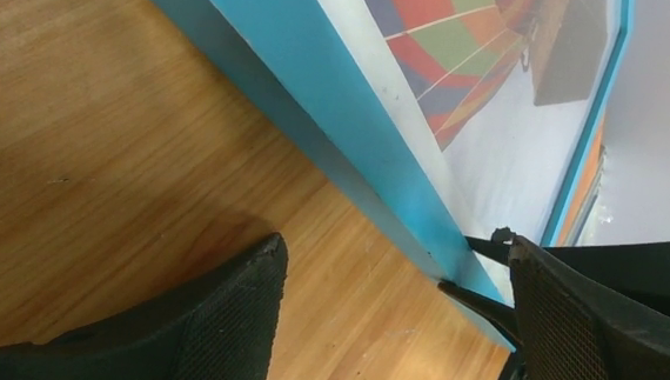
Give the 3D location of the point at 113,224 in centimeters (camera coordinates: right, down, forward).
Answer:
(-4.5, 0.7, 11.0)

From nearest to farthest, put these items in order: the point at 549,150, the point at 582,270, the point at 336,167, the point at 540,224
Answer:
the point at 336,167
the point at 582,270
the point at 549,150
the point at 540,224

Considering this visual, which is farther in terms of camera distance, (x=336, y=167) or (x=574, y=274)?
(x=336, y=167)

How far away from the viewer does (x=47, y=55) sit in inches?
3.60

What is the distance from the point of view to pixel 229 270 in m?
0.11

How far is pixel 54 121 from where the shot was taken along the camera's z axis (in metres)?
0.10

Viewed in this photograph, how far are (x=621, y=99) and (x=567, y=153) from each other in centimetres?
25.1

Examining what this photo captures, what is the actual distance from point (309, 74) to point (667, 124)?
635 millimetres

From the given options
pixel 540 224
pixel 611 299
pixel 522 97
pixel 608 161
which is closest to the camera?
pixel 611 299

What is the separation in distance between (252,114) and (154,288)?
0.05 meters

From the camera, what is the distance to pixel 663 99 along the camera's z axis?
57.7cm

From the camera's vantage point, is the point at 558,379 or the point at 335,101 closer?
the point at 558,379

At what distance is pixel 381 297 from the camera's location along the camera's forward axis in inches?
8.73

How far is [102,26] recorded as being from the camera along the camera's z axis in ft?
0.32

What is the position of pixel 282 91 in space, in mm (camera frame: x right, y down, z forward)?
(-12, -23, 120)

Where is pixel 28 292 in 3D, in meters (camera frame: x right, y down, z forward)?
(-0.056, 0.019, 0.101)

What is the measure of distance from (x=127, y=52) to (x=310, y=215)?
79mm

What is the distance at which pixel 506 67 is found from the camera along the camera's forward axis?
26.1 centimetres

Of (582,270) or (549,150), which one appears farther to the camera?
(549,150)

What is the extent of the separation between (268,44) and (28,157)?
49 mm

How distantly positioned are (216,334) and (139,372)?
1.11 inches

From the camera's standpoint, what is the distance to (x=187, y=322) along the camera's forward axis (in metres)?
0.09

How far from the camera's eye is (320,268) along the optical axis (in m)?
0.18
